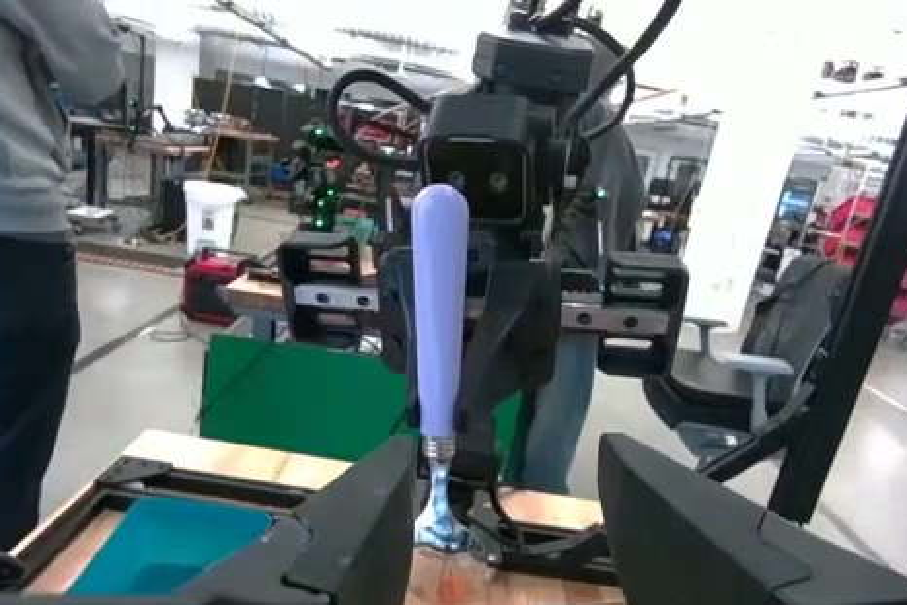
Determine the axial distance between the fingertips and the purple-handled utensil located at (436, 314). around 0.112 m
Sighting down the gripper, is the purple-handled utensil located at (436, 314) within 0.04 m of that line? True or false? true
